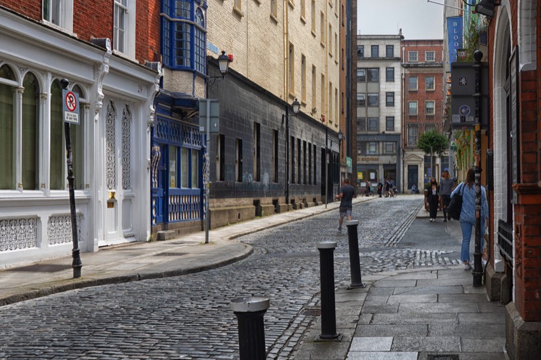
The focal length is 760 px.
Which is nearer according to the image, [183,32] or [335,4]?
[183,32]

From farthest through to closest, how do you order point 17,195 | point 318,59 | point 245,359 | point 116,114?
point 318,59
point 116,114
point 17,195
point 245,359

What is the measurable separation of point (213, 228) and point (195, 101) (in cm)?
482

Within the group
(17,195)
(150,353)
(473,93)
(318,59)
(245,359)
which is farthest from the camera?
(318,59)

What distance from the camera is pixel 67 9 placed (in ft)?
45.8

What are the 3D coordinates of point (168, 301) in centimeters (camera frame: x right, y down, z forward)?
(-123, 147, 929)

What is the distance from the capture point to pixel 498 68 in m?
8.90

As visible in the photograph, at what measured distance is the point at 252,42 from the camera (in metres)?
27.8

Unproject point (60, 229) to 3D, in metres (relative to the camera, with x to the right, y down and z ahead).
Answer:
(-3.77, 0.89, 13.81)

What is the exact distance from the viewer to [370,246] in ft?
55.6

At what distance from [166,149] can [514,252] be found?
44.9ft

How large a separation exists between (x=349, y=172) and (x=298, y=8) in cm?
2259

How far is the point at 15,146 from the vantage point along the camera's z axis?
40.8 ft

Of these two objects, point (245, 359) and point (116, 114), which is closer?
point (245, 359)

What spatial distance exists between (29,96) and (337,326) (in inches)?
308

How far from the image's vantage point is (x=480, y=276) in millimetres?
9625

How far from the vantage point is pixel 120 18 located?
16468 millimetres

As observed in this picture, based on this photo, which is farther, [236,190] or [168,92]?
[236,190]

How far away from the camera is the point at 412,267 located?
1255cm

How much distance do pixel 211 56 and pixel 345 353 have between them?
1671cm

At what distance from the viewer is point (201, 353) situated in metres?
6.38

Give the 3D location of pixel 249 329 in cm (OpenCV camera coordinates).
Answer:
(-10, 70, 356)

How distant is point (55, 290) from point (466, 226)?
6.08m
